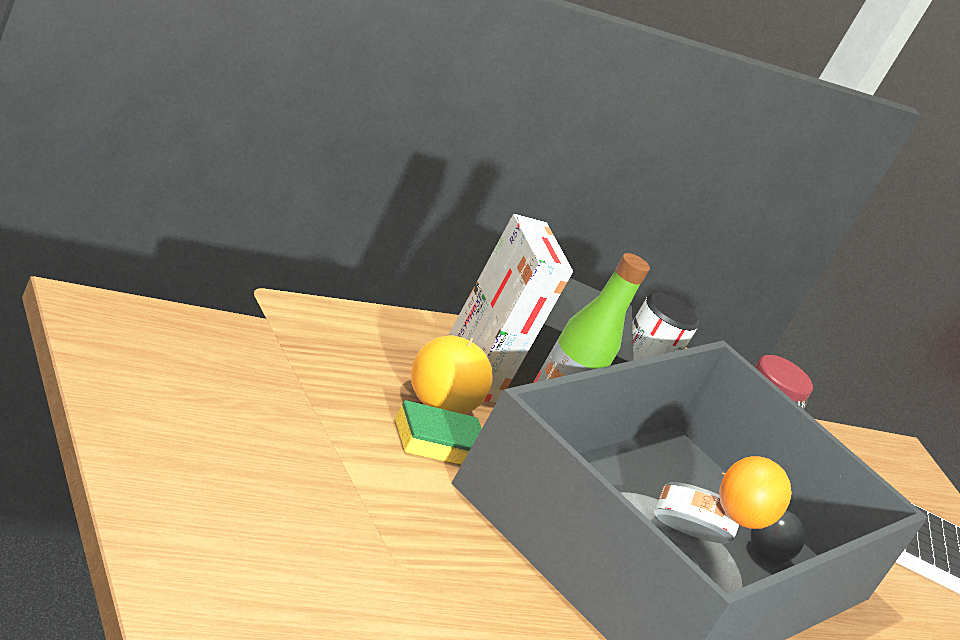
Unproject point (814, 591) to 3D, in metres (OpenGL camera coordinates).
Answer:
(0.327, -0.265, -1.819)

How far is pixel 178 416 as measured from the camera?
5.626 ft

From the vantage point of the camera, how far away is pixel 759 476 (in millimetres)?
1797

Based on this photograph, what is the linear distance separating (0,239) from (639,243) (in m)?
0.833

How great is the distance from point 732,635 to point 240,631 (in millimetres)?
475

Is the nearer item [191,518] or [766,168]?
[191,518]

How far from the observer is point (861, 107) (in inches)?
96.81

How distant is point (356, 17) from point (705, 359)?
0.554 m

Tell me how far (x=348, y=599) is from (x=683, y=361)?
1.842ft

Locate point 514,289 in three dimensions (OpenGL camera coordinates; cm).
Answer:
(3.6, 3.2, -192.5)

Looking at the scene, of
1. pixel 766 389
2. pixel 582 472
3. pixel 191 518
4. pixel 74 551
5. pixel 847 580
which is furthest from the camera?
pixel 74 551

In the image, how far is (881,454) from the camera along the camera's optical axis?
2311mm

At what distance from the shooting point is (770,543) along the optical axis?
1.937 m

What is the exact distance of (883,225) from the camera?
4912 millimetres

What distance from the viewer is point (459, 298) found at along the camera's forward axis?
2.430 metres

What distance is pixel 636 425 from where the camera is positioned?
203.9 centimetres

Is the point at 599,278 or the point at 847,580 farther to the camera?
the point at 599,278
